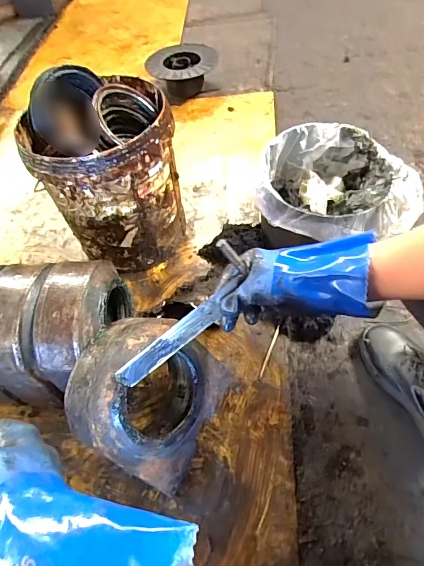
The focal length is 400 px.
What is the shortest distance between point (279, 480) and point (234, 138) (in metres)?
0.996

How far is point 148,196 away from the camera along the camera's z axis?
2.692 feet

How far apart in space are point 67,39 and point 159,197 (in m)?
1.542

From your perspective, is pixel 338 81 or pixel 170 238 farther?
pixel 338 81

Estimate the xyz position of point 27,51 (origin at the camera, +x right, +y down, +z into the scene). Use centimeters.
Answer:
(-79.2, -99.2, 169.9)

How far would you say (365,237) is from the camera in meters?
0.457

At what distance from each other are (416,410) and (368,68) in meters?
1.400

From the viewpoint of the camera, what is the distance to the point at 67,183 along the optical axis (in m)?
0.728

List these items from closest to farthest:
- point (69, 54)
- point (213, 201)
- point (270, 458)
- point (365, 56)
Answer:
point (270, 458), point (213, 201), point (365, 56), point (69, 54)

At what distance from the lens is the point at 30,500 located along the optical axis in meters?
0.217

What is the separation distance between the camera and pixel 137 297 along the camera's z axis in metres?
0.926

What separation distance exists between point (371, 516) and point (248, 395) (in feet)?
0.901

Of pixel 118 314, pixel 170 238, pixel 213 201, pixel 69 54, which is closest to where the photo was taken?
pixel 118 314

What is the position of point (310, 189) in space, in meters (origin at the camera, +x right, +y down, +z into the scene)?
(0.237, -0.225, 0.956)

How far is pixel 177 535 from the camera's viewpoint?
193 millimetres

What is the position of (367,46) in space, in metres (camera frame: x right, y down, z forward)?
(0.663, -1.005, 1.686)

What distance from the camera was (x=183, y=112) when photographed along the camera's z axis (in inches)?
55.41

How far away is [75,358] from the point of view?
24.91 inches

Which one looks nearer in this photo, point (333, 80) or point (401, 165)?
point (401, 165)

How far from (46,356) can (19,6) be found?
2.086 m

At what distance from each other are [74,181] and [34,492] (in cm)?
60.0

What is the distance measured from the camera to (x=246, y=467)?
27.17 inches

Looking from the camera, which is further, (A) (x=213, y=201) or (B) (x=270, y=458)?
(A) (x=213, y=201)
